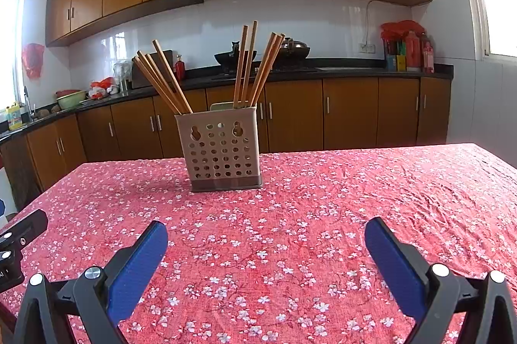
> Set the gripper width for the perforated utensil holder at <219, 140>: how wide is it in cm? Number only.
12.5
> closest to cam between the perforated utensil holder at <219, 140> and the bamboo chopstick at <240, 69>?
bamboo chopstick
> What is the distance between the camera and the red floral cloth at <268, 299> in cm? Number only.
19.6
